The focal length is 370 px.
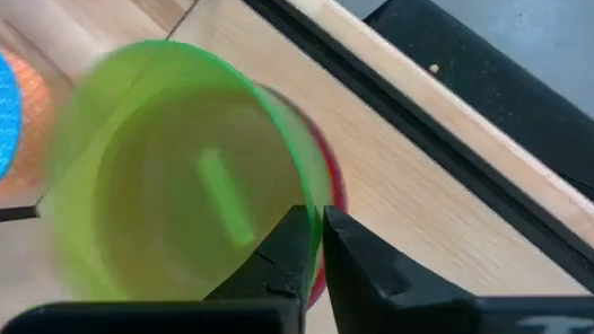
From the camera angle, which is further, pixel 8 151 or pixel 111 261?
pixel 8 151

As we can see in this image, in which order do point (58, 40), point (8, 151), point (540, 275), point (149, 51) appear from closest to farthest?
point (149, 51), point (540, 275), point (8, 151), point (58, 40)

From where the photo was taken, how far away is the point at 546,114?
476 millimetres

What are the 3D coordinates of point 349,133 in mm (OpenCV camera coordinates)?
(32, -20, 224)

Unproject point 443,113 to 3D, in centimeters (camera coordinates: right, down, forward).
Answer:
(9.0, -3.3, 22.9)

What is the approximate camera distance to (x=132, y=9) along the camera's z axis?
0.286 meters

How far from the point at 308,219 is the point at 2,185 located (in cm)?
25.5

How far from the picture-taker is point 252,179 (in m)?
0.134

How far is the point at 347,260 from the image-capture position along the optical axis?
0.079 metres

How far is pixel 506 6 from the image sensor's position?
0.831 meters

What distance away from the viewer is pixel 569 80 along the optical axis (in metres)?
0.809

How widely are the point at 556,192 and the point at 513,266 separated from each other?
0.055m

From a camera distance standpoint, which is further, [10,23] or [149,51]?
[10,23]

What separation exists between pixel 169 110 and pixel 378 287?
0.341 ft

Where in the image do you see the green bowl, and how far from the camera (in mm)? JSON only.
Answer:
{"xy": [177, 176], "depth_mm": 140}

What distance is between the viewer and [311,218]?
9.7 centimetres

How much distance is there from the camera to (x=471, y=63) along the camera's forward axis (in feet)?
1.625

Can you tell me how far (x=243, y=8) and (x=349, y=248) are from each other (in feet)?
0.696
